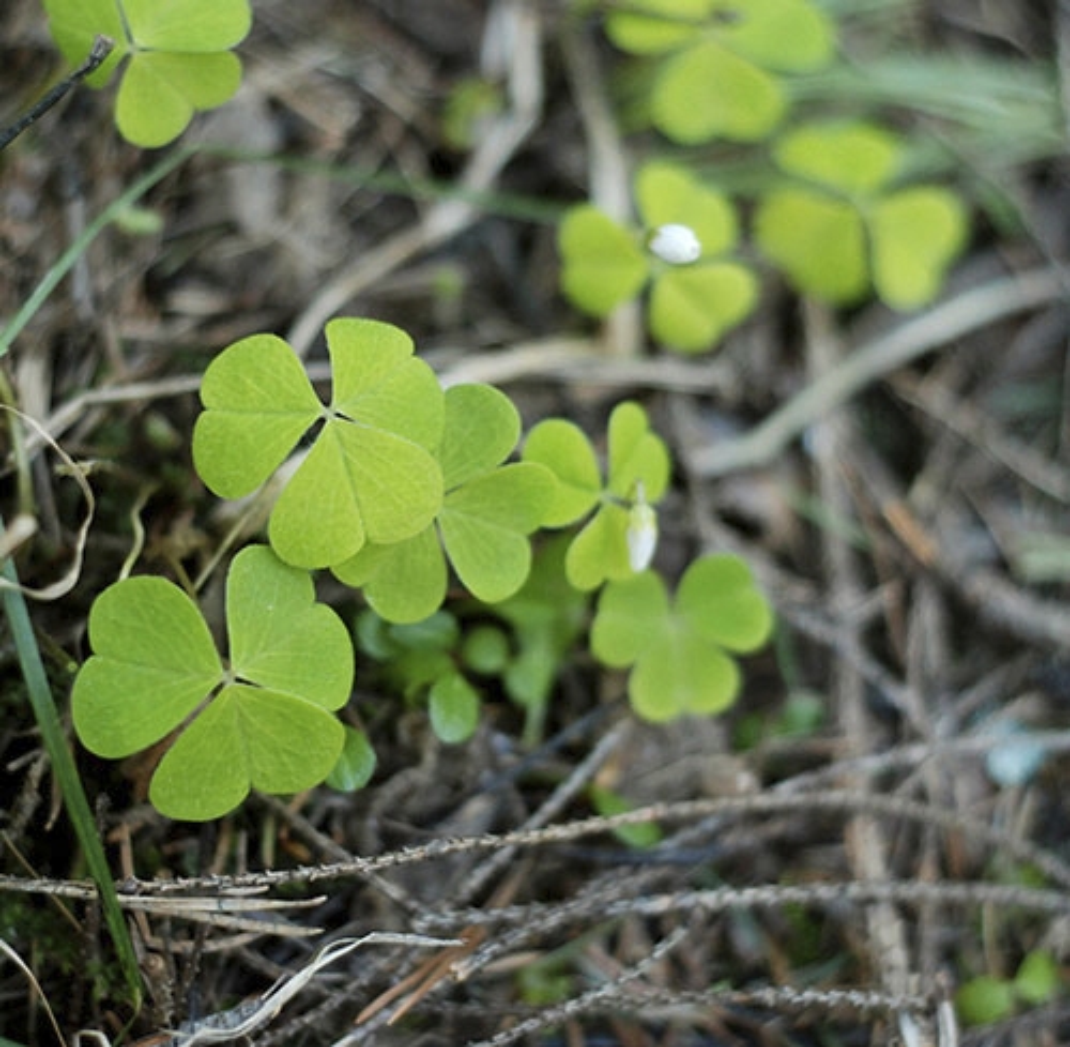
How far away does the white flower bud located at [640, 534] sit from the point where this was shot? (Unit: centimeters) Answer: about 24.1 cm
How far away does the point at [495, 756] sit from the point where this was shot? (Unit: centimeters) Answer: about 26.0 cm
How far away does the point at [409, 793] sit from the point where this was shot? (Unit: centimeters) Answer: about 25.1 cm
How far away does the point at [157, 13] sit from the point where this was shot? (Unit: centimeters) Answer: about 24.2 cm
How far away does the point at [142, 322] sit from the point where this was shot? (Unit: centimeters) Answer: about 27.4 cm
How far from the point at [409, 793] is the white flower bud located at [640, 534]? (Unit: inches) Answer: about 2.1 in
